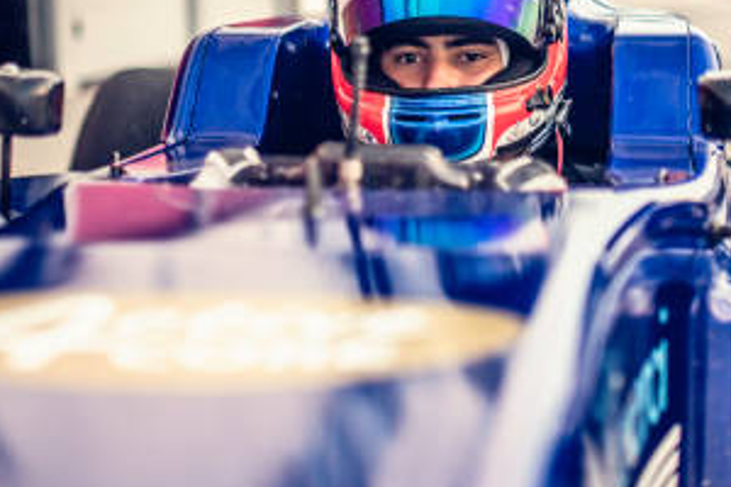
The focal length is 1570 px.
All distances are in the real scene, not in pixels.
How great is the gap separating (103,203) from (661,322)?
755 mm

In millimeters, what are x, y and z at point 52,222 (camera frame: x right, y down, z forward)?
(-367, -24, 1831)

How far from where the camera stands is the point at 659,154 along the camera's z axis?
116 inches

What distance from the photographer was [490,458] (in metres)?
1.30

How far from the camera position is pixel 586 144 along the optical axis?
12.6 ft

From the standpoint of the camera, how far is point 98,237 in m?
1.74

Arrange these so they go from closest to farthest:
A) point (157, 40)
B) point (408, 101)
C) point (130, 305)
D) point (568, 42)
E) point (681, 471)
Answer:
1. point (130, 305)
2. point (681, 471)
3. point (408, 101)
4. point (568, 42)
5. point (157, 40)

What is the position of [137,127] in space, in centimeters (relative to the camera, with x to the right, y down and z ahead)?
(-67, -34, 461)

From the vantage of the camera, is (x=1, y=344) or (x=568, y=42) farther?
(x=568, y=42)

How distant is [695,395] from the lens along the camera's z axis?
7.26 ft

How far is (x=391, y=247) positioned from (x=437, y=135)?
4.64ft

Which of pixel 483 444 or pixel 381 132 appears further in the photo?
pixel 381 132

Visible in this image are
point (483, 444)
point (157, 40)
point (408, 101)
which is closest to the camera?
point (483, 444)

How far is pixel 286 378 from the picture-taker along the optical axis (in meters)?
1.38

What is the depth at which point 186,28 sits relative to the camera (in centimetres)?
1675

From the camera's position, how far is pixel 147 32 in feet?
50.6

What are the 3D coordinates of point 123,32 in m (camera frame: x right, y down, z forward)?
(-2.28, -1.98, 14.67)

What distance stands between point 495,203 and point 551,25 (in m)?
1.37

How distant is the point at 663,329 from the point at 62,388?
99cm

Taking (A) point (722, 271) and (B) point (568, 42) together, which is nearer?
(A) point (722, 271)

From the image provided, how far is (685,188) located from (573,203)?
0.36 metres

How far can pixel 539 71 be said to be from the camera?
3148 millimetres

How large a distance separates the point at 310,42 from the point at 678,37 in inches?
36.3
